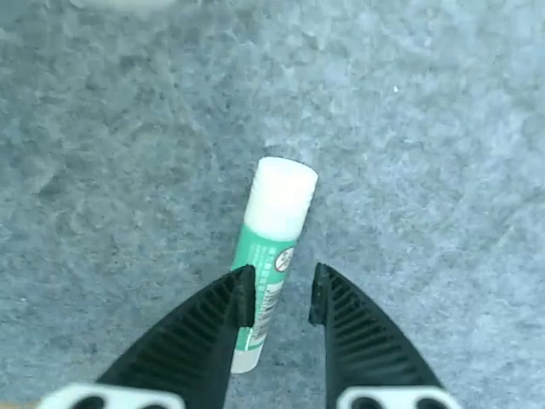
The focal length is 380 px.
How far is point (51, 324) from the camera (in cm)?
16.2
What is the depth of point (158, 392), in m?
0.077
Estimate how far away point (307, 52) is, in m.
0.119
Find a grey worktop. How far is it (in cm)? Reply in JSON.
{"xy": [442, 129], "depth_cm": 12.7}
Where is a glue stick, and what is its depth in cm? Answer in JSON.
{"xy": [271, 248], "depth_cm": 12.8}
